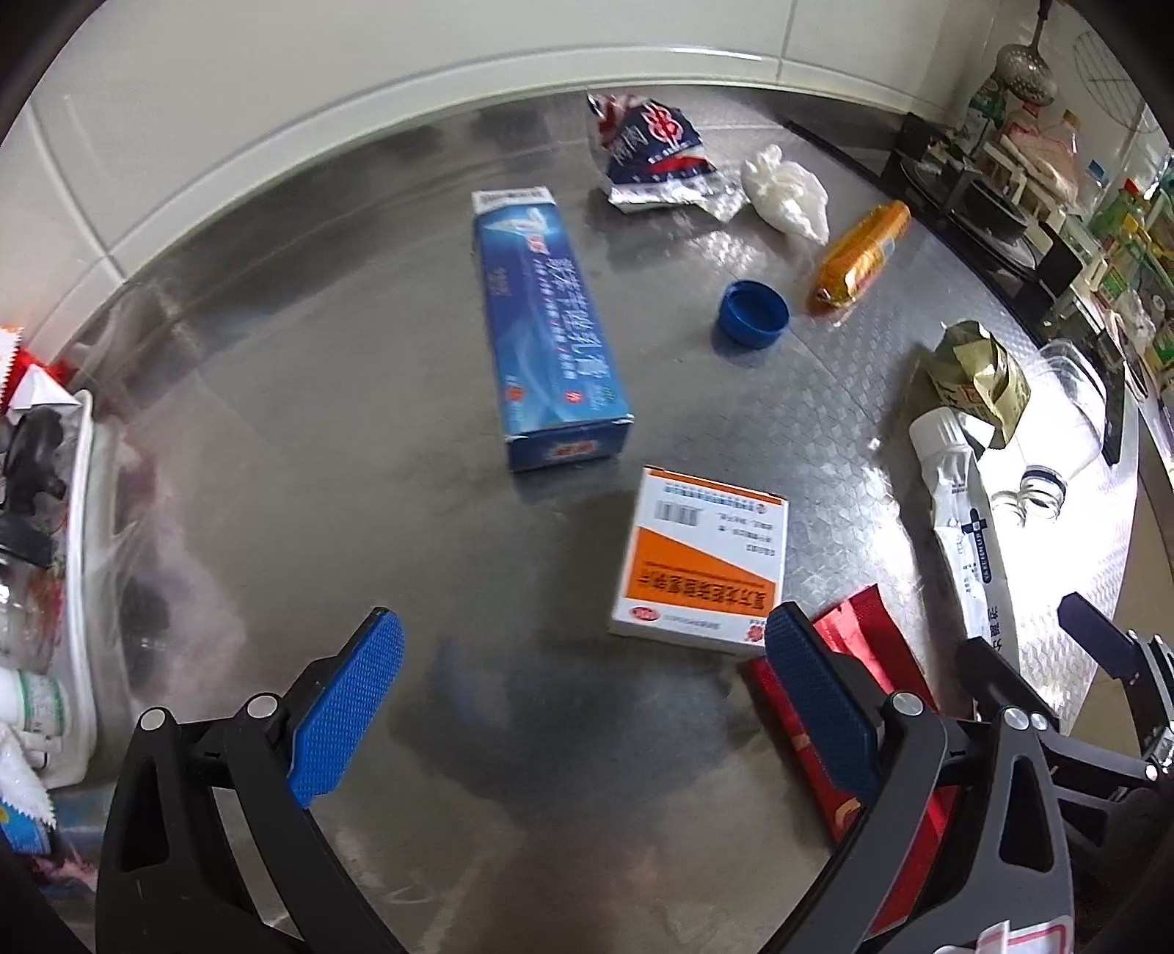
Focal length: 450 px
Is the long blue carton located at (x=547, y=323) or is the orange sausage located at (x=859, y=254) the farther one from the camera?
The orange sausage
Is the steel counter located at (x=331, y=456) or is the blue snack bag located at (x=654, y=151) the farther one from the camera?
The blue snack bag
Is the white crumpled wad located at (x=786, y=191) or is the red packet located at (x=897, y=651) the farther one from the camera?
The white crumpled wad
